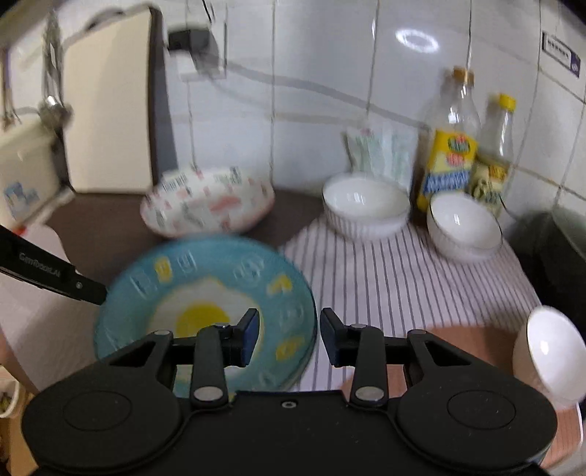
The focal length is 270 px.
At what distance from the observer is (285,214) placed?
0.402 m

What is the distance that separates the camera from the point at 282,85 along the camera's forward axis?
1.170 ft

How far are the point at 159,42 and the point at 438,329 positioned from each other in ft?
1.876

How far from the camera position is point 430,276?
30.6 cm

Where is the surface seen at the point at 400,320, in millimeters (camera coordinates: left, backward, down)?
(-115, -256, 69)

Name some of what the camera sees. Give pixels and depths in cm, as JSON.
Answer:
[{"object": "striped cloth", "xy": [403, 278], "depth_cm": 30.2}, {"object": "packet", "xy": [385, 154], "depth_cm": 37.1}]

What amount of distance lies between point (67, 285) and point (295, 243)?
0.267m

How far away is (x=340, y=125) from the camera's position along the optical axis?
0.384 m

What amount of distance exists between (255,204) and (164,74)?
289 mm

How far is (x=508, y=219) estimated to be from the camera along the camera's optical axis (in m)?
0.408

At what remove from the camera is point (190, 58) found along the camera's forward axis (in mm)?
334

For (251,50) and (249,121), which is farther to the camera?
(249,121)

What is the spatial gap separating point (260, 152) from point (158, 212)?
19.5cm

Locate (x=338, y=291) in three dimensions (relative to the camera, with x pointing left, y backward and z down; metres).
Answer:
(-0.053, -0.285, 0.040)

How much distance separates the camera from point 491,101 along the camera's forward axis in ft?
0.944

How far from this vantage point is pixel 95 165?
42.4 centimetres

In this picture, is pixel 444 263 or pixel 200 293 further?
pixel 444 263

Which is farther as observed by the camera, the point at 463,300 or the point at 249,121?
the point at 249,121
